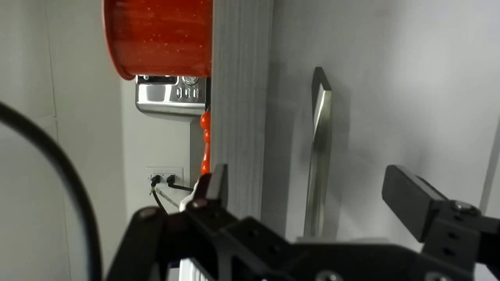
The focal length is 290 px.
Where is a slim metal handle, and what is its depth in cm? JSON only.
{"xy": [320, 87], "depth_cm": 20.6}
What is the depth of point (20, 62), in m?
0.610
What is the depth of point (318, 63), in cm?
21.9
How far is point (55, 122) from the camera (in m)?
0.732
